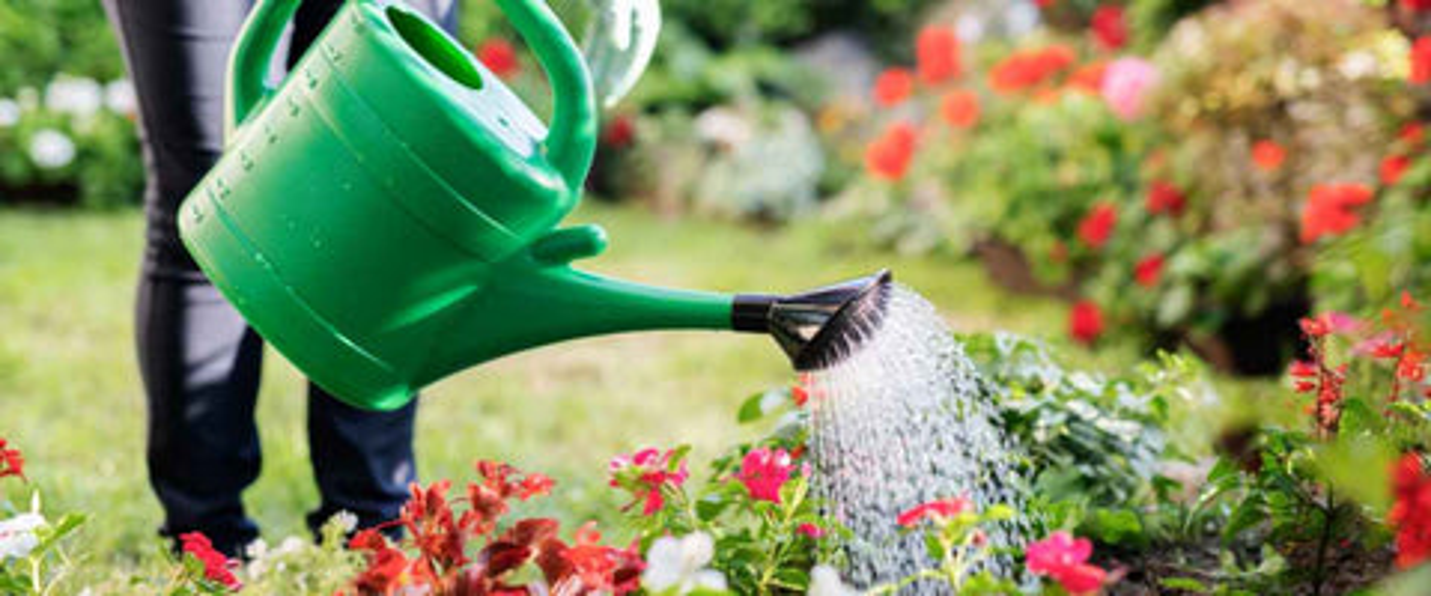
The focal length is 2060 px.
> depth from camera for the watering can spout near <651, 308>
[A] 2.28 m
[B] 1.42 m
[B]
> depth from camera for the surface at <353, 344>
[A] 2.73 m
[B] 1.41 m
[B]
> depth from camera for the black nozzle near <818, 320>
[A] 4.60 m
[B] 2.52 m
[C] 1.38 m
[C]
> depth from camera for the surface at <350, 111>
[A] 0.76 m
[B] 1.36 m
[B]
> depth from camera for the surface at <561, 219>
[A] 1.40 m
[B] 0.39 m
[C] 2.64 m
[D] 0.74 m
[A]
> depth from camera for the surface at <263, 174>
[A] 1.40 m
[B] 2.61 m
[A]
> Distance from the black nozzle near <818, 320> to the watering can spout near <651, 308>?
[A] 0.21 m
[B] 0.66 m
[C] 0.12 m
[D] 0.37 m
[C]
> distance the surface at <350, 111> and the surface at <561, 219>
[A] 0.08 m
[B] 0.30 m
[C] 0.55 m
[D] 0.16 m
[D]
